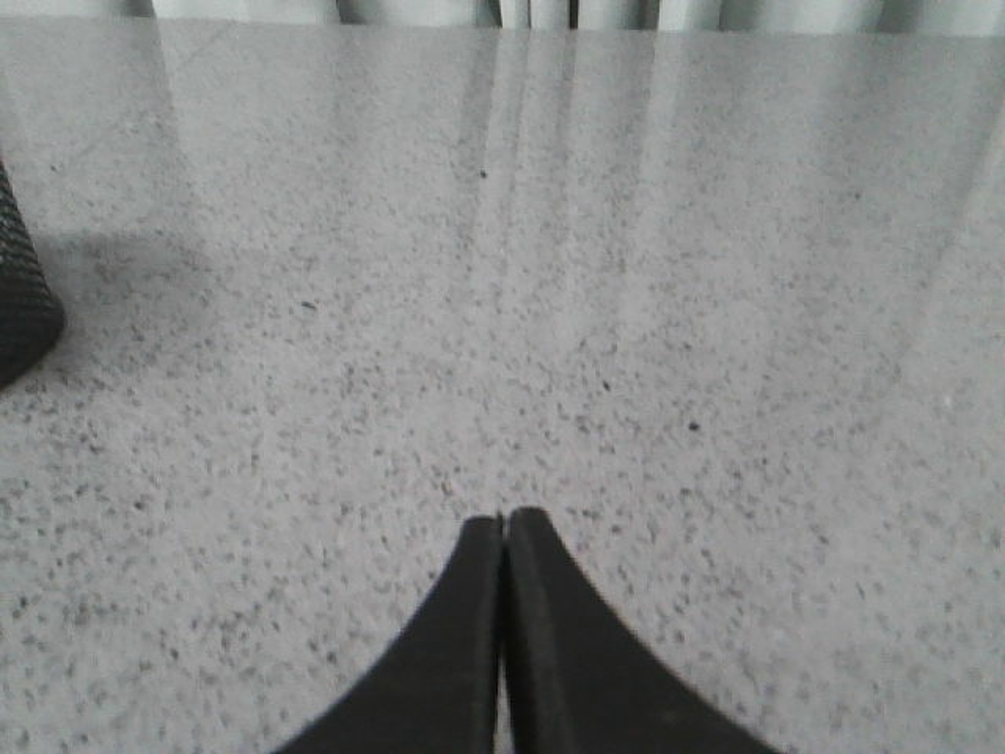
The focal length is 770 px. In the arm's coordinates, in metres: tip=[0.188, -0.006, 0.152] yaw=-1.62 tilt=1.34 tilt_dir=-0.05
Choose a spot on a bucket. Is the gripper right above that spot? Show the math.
Bucket: at (22, 291)
Going straight down, the gripper lands at: (517, 724)
Gap right in the image ≈ -0.137 m
Gap up in the image ≈ 0.116 m
Image right, in the arm's axes = (cos(yaw), sin(yaw)) = (cos(-1.62), sin(-1.62)) = (-0.049, -0.999)
Image up, in the arm's axes = (-sin(yaw), cos(yaw)) = (0.999, -0.049)
Move = gap right · image right + gap up · image up = -0.137 · (-0.049, -0.999) + 0.116 · (0.999, -0.049) = (0.123, 0.131) m
Target = tip + move = (0.188, -0.006) + (0.123, 0.131) = (0.311, 0.125) m
Length of the move = √(0.123² + 0.131²) = 0.180 m
Lined up (within 0.02 m)? 0.180 ≥ 0.02, so no
